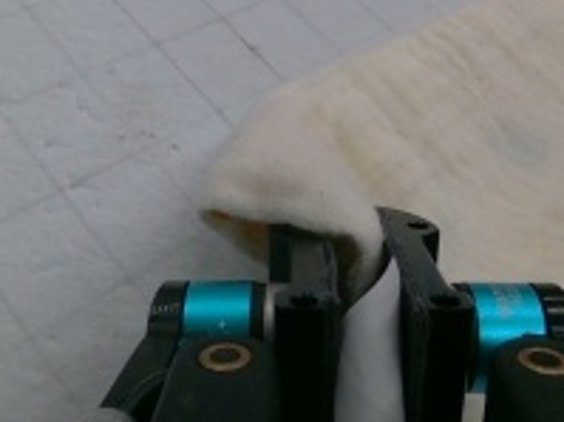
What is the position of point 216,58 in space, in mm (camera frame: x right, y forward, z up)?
(-15, 148, 36)

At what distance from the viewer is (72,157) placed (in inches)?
4.89

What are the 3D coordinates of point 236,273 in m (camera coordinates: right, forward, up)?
(-0.007, 0.097, -0.010)

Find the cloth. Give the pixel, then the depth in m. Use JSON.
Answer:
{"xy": [554, 134], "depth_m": 0.153}

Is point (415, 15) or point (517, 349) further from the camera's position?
point (415, 15)

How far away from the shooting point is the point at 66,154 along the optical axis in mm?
124

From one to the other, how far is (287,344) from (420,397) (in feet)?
0.062

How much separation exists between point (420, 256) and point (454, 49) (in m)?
0.085

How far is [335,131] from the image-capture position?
126 millimetres

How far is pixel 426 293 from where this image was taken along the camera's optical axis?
8.1 cm

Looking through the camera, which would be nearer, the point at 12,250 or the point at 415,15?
the point at 12,250

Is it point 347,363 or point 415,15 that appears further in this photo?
point 415,15

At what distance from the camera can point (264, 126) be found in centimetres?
11.6

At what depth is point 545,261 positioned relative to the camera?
0.425ft

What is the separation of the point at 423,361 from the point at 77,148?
0.271 ft

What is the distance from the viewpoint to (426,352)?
78 mm

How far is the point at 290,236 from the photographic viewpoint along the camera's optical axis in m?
0.098
